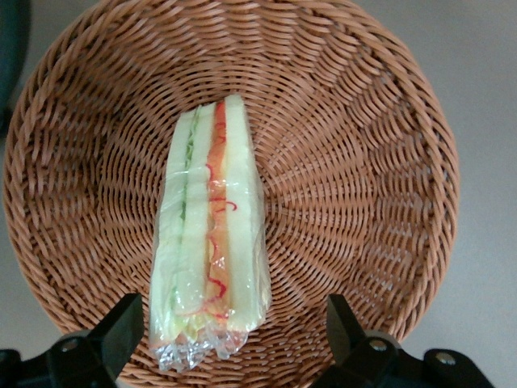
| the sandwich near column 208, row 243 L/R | left |
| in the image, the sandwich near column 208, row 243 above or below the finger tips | above |
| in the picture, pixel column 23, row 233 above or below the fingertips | above |
